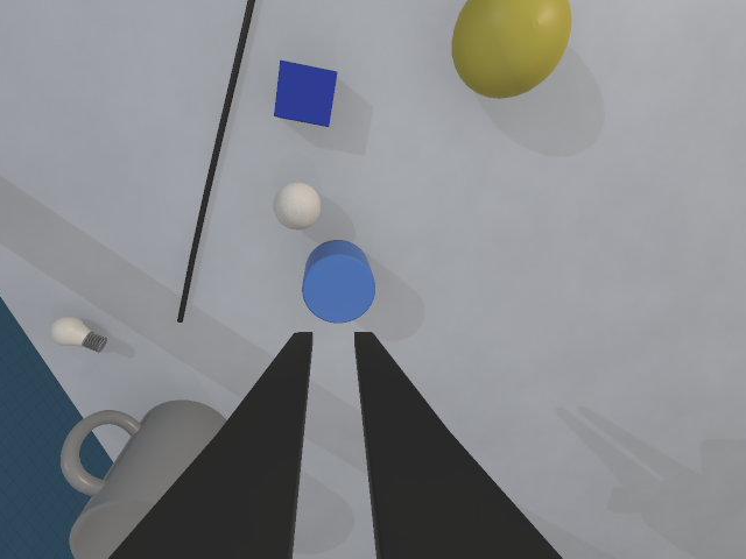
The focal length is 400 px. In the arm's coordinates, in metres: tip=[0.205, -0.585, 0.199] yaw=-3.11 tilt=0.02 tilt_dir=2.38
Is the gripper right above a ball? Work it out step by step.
Ball: pixel (296, 205)
Going straight down, the gripper lands at: (329, 223)
Gap right in the image: about -0.020 m
Gap up in the image: about 0.018 m
Image right, in the arm's axes = (cos(yaw), sin(yaw)) = (cos(-3.11), sin(-3.11)) = (-1.000, -0.032)
Image up, in the arm's axes = (-sin(yaw), cos(yaw)) = (0.032, -1.000)
Move = gap right * image right + gap up * image up = -0.020 * (-1.000, -0.032) + 0.018 * (0.032, -1.000) = (0.021, -0.017) m
Goal = tip + move = (0.205, -0.585) + (0.021, -0.017) = (0.226, -0.602) m
Distance to move = sqrt(0.021^2 + (-0.017)^2) = 0.027 m
Lined up (within 0.02 m)? 0.027 >= 0.02, so no
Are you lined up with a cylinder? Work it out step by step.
Cylinder: pixel (338, 282)
Going straight down, the gripper lands at: (329, 223)
Gap right in the image: about 0.005 m
Gap up in the image: about -0.029 m
Image right, in the arm's axes = (cos(yaw), sin(yaw)) = (cos(-3.11), sin(-3.11)) = (-1.000, -0.032)
Image up, in the arm's axes = (-sin(yaw), cos(yaw)) = (0.032, -1.000)
Move = gap right * image right + gap up * image up = 0.005 * (-1.000, -0.032) + (-0.029) * (0.032, -1.000) = (-0.006, 0.029) m
Goal = tip + move = (0.205, -0.585) + (-0.006, 0.029) = (0.199, -0.556) m
Distance to move = sqrt((-0.006)^2 + 0.029^2) = 0.030 m
Lined up (within 0.02 m)? 0.030 >= 0.02, so no
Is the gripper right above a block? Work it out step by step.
Block: pixel (304, 93)
Going straight down, the gripper lands at: (329, 223)
Gap right in the image: about -0.014 m
Gap up in the image: about 0.081 m
Image right, in the arm's axes = (cos(yaw), sin(yaw)) = (cos(-3.11), sin(-3.11)) = (-1.000, -0.032)
Image up, in the arm's axes = (-sin(yaw), cos(yaw)) = (0.032, -1.000)
Move = gap right * image right + gap up * image up = -0.014 * (-1.000, -0.032) + 0.081 * (0.032, -1.000) = (0.017, -0.081) m
Goal = tip + move = (0.205, -0.585) + (0.017, -0.081) = (0.222, -0.666) m
Distance to move = sqrt(0.017^2 + (-0.081)^2) = 0.083 m
Lined up (within 0.02 m)? 0.083 >= 0.02, so no
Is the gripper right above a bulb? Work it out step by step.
Bulb: pixel (76, 334)
Going straight down, the gripper lands at: (329, 223)
Gap right in the image: about -0.180 m
Gap up in the image: about -0.076 m
Image right, in the arm's axes = (cos(yaw), sin(yaw)) = (cos(-3.11), sin(-3.11)) = (-1.000, -0.032)
Image up, in the arm's axes = (-sin(yaw), cos(yaw)) = (0.032, -1.000)
Move = gap right * image right + gap up * image up = -0.180 * (-1.000, -0.032) + (-0.076) * (0.032, -1.000) = (0.178, 0.082) m
Goal = tip + move = (0.205, -0.585) + (0.178, 0.082) = (0.383, -0.503) m
Distance to move = sqrt(0.178^2 + 0.082^2) = 0.196 m
Lined up (within 0.02 m)? 0.196 >= 0.02, so no
